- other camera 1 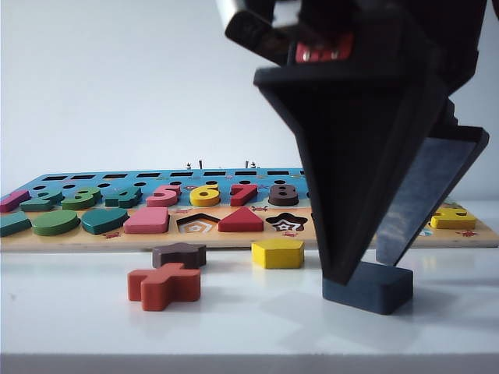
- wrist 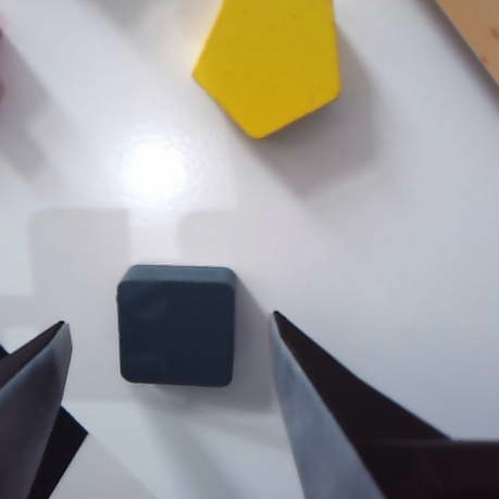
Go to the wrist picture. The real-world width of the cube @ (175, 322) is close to 3.2 centimetres.
